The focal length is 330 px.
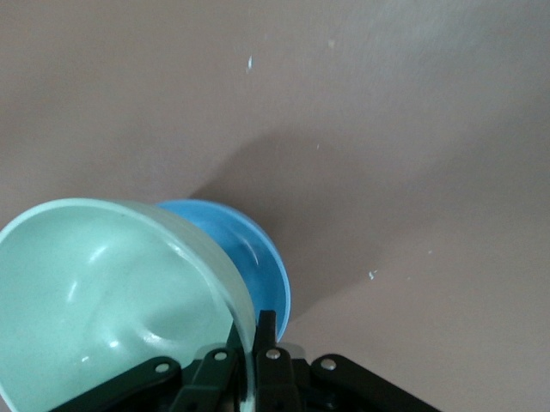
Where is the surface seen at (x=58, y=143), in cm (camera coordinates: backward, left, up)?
(-26.0, 17.3, 5.0)

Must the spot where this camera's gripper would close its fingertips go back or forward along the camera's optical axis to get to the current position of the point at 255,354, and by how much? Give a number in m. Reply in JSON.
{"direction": "back", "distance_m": 0.038}

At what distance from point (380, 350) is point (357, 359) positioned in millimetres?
20

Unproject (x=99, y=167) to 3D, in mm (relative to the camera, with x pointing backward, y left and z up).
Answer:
(-260, 140, 31)

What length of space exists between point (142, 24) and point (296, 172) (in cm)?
15.3

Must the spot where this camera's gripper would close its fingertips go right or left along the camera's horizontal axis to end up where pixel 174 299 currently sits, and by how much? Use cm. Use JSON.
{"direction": "left", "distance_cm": 4.5}

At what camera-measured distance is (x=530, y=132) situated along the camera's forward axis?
222 millimetres

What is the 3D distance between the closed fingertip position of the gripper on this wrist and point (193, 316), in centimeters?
3.8

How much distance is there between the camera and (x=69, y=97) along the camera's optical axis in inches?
9.88

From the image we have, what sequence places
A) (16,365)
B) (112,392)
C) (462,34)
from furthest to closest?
1. (462,34)
2. (16,365)
3. (112,392)

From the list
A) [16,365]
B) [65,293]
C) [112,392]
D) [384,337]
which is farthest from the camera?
[384,337]

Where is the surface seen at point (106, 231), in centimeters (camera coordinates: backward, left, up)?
(-16.3, 8.4, -1.2)

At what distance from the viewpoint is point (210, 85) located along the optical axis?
0.782 feet

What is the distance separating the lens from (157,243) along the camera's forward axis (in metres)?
0.17

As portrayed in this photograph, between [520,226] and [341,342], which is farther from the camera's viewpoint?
[341,342]

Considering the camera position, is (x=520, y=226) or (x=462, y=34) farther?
(x=520, y=226)

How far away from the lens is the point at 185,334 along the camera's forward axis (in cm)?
18.1

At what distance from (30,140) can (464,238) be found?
0.34 meters

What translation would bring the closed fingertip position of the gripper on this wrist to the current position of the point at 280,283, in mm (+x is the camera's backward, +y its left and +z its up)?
(-54, -13, 10)

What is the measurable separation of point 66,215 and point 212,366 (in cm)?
8.9

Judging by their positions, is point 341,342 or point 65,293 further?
point 341,342

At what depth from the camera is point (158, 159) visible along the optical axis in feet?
0.83

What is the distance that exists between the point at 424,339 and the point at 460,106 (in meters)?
0.18

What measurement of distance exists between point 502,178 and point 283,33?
18.3 cm

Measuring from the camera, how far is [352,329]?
267 mm

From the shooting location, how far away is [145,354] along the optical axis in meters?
0.18

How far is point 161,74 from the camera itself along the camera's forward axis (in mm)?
240
